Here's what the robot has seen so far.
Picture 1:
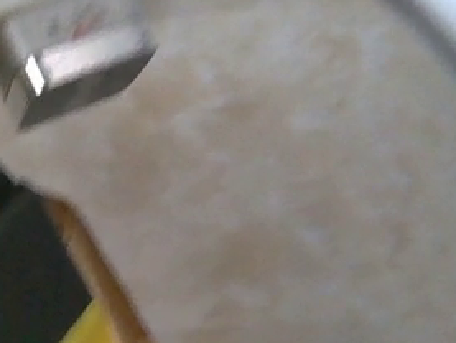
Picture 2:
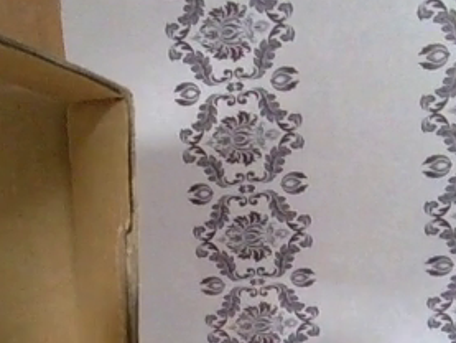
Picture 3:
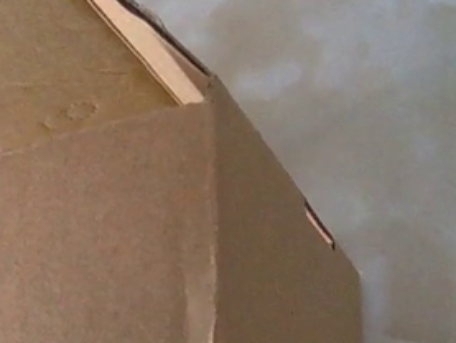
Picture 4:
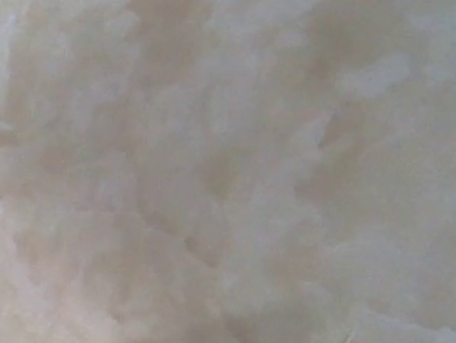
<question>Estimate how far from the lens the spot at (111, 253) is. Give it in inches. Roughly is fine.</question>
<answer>11 in</answer>
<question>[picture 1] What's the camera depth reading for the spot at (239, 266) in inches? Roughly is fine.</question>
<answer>15 in</answer>
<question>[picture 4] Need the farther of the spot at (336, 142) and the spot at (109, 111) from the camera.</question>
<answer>The spot at (109, 111)</answer>
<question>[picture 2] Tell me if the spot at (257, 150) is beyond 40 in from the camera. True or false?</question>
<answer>False</answer>
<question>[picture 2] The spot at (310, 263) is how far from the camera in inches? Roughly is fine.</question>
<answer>16 in</answer>
